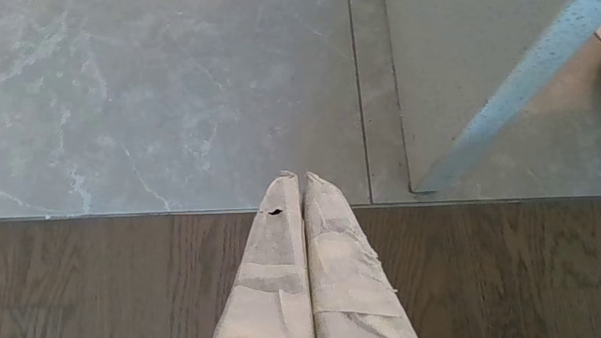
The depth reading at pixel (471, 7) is 0.523 metres.
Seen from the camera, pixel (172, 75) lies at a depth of 0.793 metres.
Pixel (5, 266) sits 0.645 metres from the camera.
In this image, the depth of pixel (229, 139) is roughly 0.754 metres.
